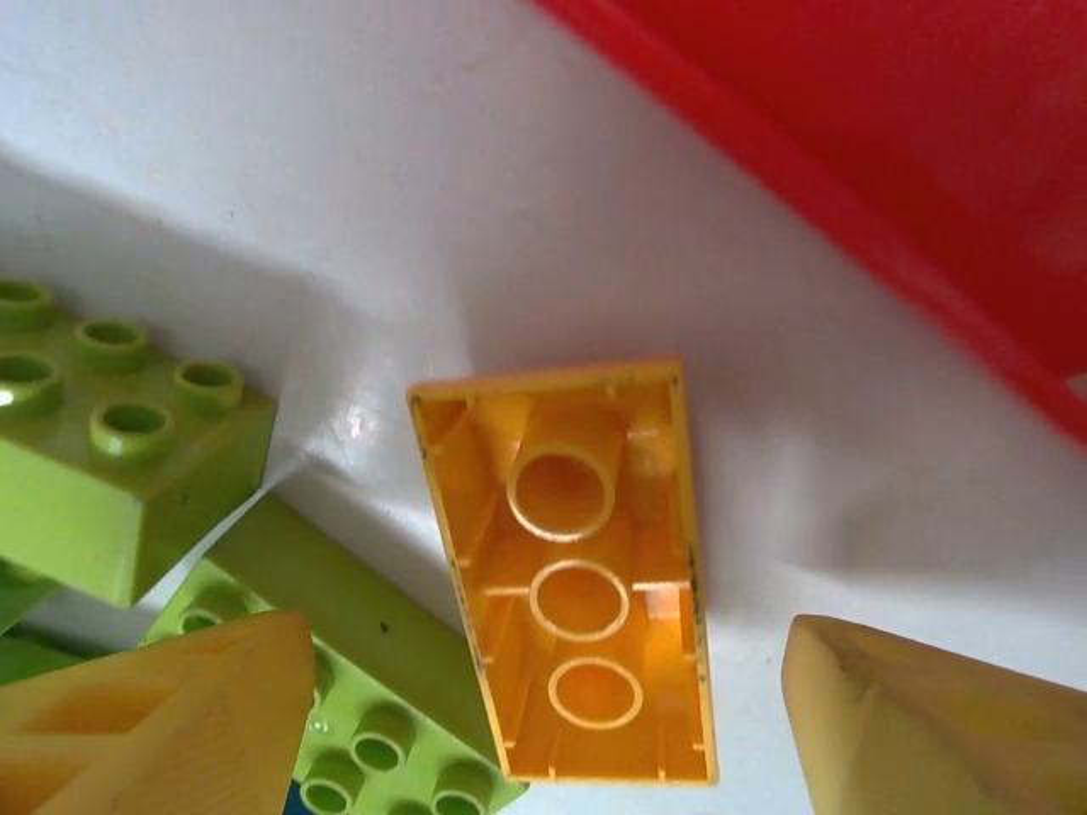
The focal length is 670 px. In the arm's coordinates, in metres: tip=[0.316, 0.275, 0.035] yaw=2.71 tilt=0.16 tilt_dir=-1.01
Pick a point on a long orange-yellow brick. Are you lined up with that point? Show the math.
Long orange-yellow brick: pixel (578, 569)
Spot straight below the gripper: (549, 646)
Gap right in the picture ≈ 0.004 m
Gap up in the picture ≈ 0.013 m
Picture right, in the arm's axes = (cos(yaw), sin(yaw)) = (cos(2.71), sin(2.71)) = (-0.908, 0.418)
Picture up, in the arm's axes = (-sin(yaw), cos(yaw)) = (-0.418, -0.908)
Move = gap right · picture right + gap up · picture up = 0.004 · (-0.908, 0.418) + 0.013 · (-0.418, -0.908) = (-0.009, -0.010) m
Target = tip + move = (0.316, 0.275) + (-0.009, -0.010) = (0.307, 0.265) m
Length of the move = √((-0.009)² + (-0.010)²) = 0.013 m
Lined up (within 0.02 m)? 0.013 < 0.02, so yes
